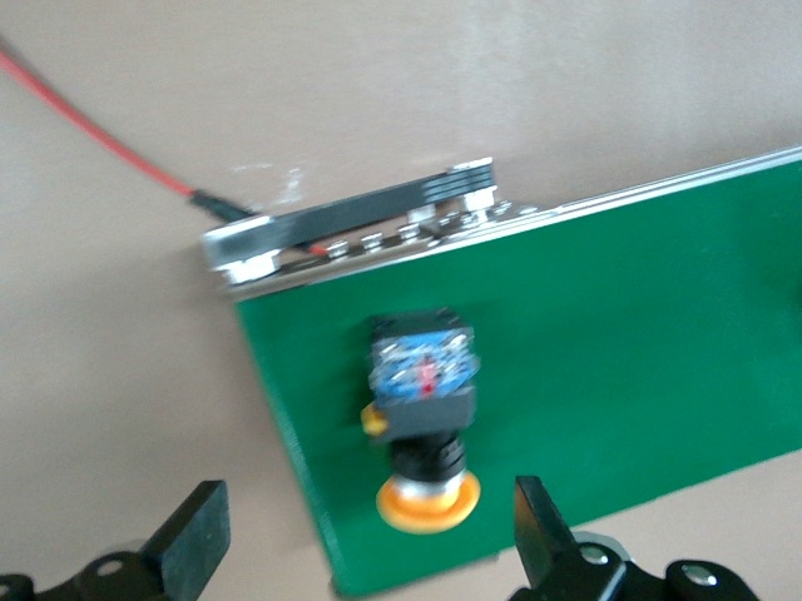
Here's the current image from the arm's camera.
Input: To push the dark-green belt @ (627, 324) off the nearer of the photo's left and right edges, which side of it do I poke, left or right?
Output: left
Input: Is a rightward sweep from the image centre the one that risks meeting the dark-green belt @ (627, 324)?
Output: yes
Input: With image rows numbered from the top starting at zero, is the row number of the dark-green belt @ (627, 324) smaller than that of the button @ (424, 425)?
Output: yes
